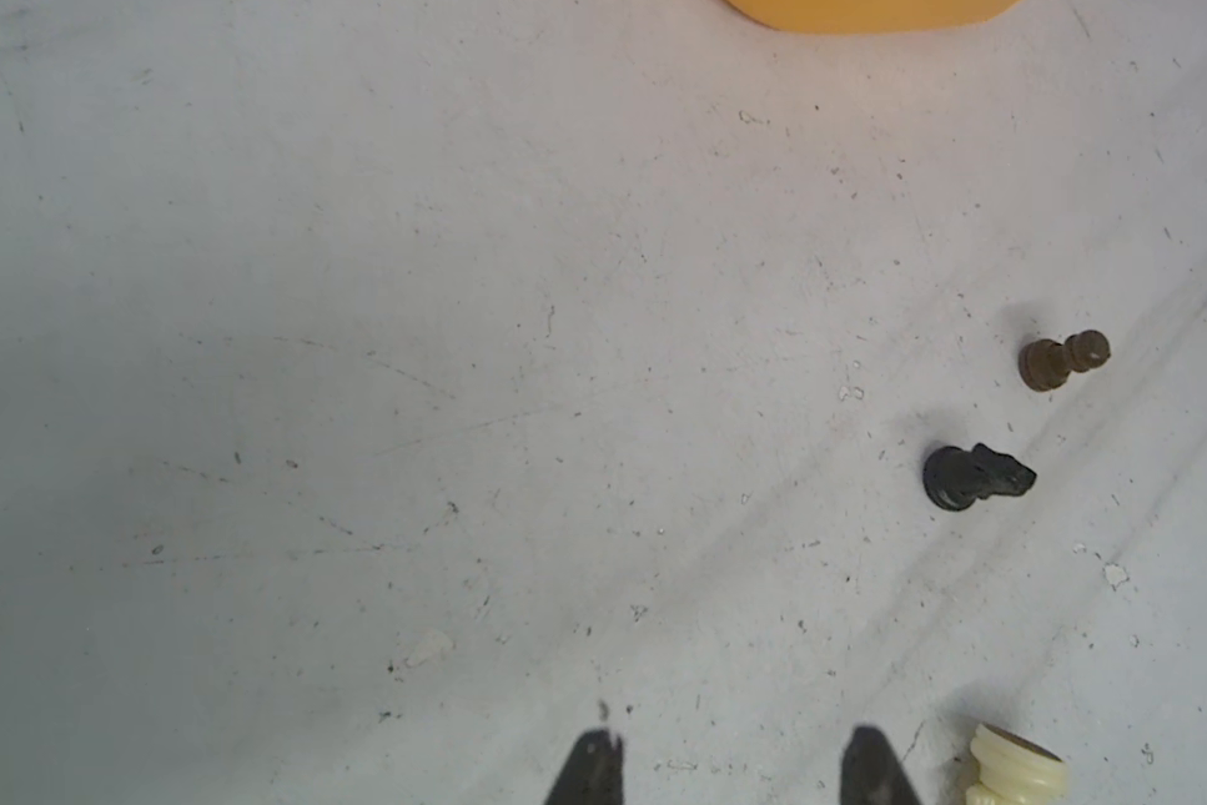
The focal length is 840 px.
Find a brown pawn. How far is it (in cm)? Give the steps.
Pixel: (1061, 362)
Endpoints: (1020, 373), (1109, 343)
Span in pixels = sqrt((1109 - 1020)^2 + (373 - 343)^2) = 94 px
Real span ≈ 2.8 cm
Distance = focal length * real span / span in pixels = 840 * 2.8 / 94 = 25.0 cm
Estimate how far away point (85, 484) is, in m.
0.17
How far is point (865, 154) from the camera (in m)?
0.27
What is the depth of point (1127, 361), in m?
0.29
